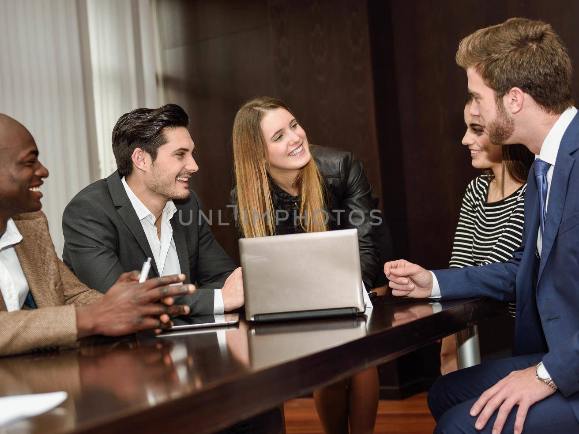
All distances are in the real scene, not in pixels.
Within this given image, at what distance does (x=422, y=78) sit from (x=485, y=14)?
0.52 metres

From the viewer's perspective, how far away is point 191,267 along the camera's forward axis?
2585mm

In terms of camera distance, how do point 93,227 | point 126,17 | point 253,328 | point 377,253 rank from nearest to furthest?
point 253,328
point 93,227
point 377,253
point 126,17

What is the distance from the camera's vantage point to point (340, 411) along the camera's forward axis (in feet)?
8.57

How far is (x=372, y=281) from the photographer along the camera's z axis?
2.53 meters

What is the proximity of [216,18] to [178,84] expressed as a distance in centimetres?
59

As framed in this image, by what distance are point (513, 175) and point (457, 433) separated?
1323 mm

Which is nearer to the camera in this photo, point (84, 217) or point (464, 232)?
point (84, 217)

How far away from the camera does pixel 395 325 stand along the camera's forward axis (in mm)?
1420

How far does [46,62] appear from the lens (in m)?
4.39

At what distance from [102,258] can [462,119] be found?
2.66 metres

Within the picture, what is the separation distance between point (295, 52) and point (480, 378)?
9.76ft

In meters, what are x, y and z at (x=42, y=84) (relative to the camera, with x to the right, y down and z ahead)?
(-1.64, -0.88, 4.36)

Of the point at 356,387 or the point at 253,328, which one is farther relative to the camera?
the point at 356,387

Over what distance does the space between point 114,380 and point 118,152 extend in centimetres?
165

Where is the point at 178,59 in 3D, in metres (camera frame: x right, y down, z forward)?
(-0.86, -1.21, 5.06)

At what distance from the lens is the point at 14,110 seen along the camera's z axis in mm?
4201

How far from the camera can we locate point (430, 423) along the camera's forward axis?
3631 millimetres

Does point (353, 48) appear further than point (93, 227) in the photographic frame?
Yes

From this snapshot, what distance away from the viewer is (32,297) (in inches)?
68.8

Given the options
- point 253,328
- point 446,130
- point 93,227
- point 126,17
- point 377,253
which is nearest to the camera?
point 253,328

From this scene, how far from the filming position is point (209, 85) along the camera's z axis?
488 cm

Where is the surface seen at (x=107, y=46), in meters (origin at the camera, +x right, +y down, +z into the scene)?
(-1.35, -1.26, 4.84)
